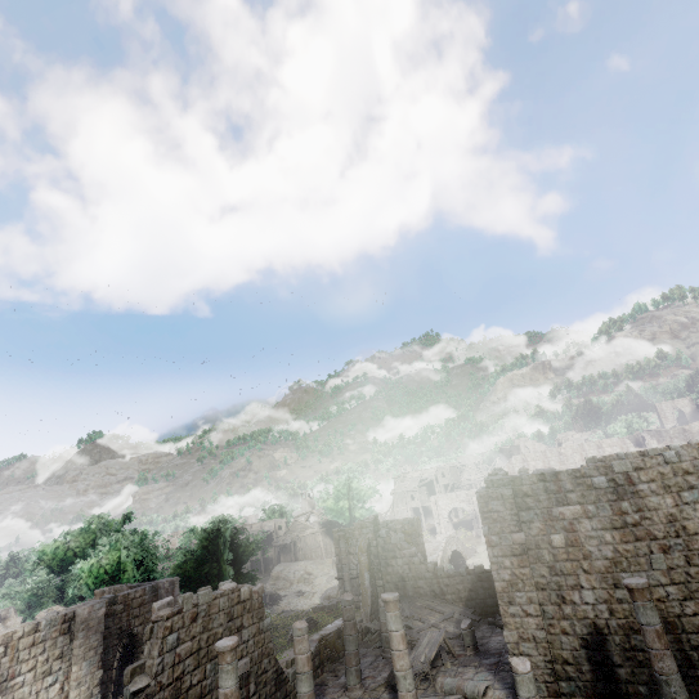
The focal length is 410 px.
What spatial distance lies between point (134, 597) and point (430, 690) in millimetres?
17902

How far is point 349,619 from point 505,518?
7.87 m

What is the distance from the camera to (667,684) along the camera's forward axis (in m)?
9.84

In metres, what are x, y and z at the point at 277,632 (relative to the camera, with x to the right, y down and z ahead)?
(-5.38, 21.74, 32.78)

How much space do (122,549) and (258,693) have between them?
84.7 feet

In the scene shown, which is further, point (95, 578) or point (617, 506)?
point (95, 578)

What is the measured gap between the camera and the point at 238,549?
1370 inches

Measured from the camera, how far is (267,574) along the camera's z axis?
3065 inches

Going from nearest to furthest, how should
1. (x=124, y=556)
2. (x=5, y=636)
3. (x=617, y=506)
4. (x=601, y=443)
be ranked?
(x=617, y=506) < (x=5, y=636) < (x=124, y=556) < (x=601, y=443)

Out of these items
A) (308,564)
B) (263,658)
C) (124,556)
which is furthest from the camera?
(308,564)

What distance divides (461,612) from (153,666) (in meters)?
16.2

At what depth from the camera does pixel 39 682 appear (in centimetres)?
1997

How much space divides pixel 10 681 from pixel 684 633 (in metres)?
26.1

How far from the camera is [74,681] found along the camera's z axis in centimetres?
2101

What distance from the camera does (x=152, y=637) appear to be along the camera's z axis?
1291 centimetres

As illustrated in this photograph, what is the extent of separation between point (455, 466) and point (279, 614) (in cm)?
4575

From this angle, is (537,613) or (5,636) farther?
(5,636)

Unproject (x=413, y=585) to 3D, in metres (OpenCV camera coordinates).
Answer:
(3.90, 13.94, 24.73)

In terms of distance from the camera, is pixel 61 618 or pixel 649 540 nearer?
pixel 649 540

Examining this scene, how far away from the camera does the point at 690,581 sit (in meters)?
12.3

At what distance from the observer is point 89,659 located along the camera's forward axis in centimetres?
2169

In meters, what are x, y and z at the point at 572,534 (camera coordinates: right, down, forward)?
(7.58, 6.30, 13.85)

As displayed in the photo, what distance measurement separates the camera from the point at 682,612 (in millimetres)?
12213
